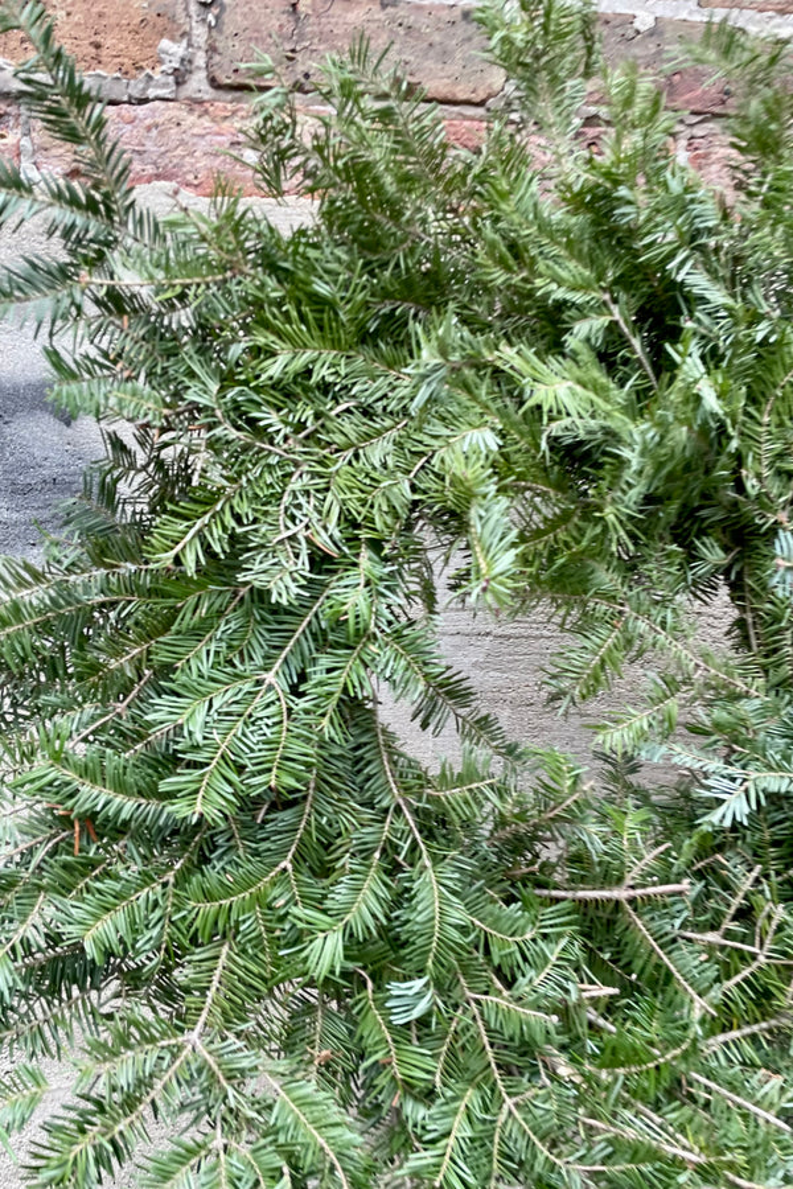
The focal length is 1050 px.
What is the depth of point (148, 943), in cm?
45.9
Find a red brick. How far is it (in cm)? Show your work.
Location: (168, 144)
Edges: (33, 142), (245, 144)
Size in the image = sqrt((245 - 33)^2 + (144 - 142)^2) = 212 px
Physical size: about 14.6 cm
Distance from the camera = focal length * physical size / size in the image = 1050 * 14.6 / 212 = 72.3 cm
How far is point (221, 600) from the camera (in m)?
0.47
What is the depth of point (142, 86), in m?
0.72
